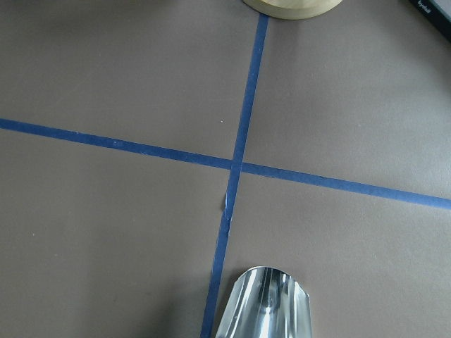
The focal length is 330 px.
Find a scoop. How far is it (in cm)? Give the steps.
Pixel: (264, 306)
Opposite edges: (227, 302), (309, 302)
Span in the image = 309 - 227 = 82 px
True span: about 7.8 cm
Distance = focal length * true span / span in the image = 330 * 7.8 / 82 = 31.4 cm
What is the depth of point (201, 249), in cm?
31.9
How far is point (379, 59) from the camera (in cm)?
33.2
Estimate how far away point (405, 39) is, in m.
0.334
